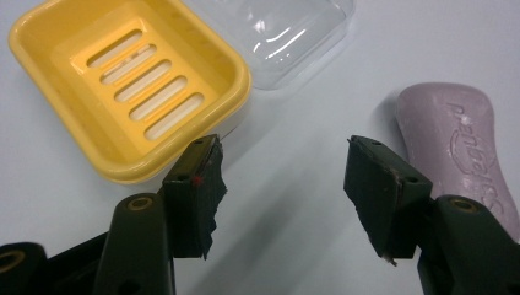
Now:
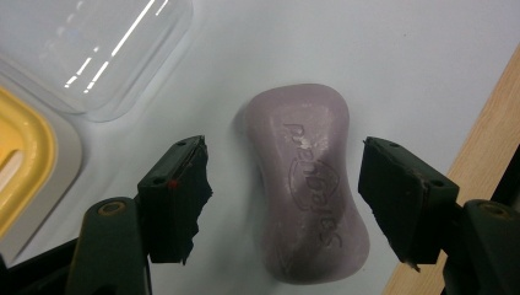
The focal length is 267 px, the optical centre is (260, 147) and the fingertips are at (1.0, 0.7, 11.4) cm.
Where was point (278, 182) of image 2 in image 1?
[437, 146]
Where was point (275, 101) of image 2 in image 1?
[435, 86]
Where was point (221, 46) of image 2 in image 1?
[370, 52]
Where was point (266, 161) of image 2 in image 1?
[425, 131]
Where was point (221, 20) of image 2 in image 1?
[372, 34]
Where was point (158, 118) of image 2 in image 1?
[311, 95]
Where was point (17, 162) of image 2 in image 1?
[195, 102]
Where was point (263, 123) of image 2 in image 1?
[425, 101]
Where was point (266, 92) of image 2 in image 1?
[423, 82]
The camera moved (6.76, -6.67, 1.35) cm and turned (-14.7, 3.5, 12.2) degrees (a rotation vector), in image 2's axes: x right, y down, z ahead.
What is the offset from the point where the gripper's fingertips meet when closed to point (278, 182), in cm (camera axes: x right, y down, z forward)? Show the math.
In image 1: (437, 146)
Lens distortion: small
With the camera's turn undone = (437, 146) rotated by (14.7, -3.5, -12.2) degrees = (411, 41)
Disparity in y = 41 - 182 = -141 px
Pixels from centre = 41 - 147 = -106 px
Depth = (focal length * move down - pixels from centre * move ahead) / disparity = (267 * (-6.67) - (-106) * 1.35) / (-141) = (-1780.89 - (-143.1)) / (-141) = -1637.79 / (-141) = 11.6 cm
Right of the camera = (x - centre x) * depth / focal length = (278 - 260) * 11.6 / 267 = 0.8 cm
Down from the camera = (y - centre y) * depth / focal length = (182 - 147) * 11.6 / 267 = 1.5 cm
Offset = (right, down, depth) - fingertips = (0.8, 1.5, 11.6) - (1.0, 0.7, 11.4) = (-0.2, 0.8, 0.2) cm
If I closed now, would that point be between the fingertips? yes
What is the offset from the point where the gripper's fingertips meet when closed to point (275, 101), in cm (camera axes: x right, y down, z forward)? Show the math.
In image 1: (435, 86)
Lens distortion: small
With the camera's turn undone = (435, 86) rotated by (14.7, -3.5, -12.2) degrees = (406, -27)
Disparity in x = 406 - 275 = 131 px
Pixels from centre = 406 - 260 = 146 px
Depth = (focal length * move right - pixels from centre * move ahead) / disparity = (267 * 6.76 - 146 * 1.35) / 131 = (1804.92 - 197.1) / 131 = 1607.82 / 131 = 12.3 cm
Right of the camera = (x - centre x) * depth / focal length = (275 - 260) * 12.3 / 267 = 0.7 cm
Down from the camera = (y - centre y) * depth / focal length = (101 - 147) * 12.3 / 267 = -2.1 cm
Offset = (right, down, depth) - fingertips = (0.7, -2.1, 12.3) - (1.0, 0.7, 11.4) = (-0.3, -2.8, 0.9) cm
If I closed now, would that point be between the fingertips? no
